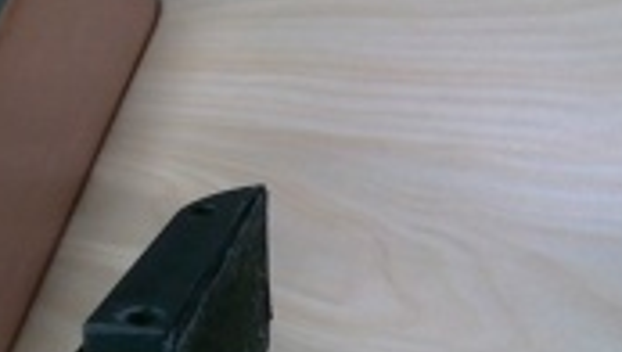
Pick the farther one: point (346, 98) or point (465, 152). point (346, 98)
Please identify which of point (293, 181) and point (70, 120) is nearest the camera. point (293, 181)
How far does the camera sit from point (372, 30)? about 0.308 meters
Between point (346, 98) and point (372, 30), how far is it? about 0.030 meters
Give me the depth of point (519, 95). about 0.242 meters
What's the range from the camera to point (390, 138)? about 0.275 meters
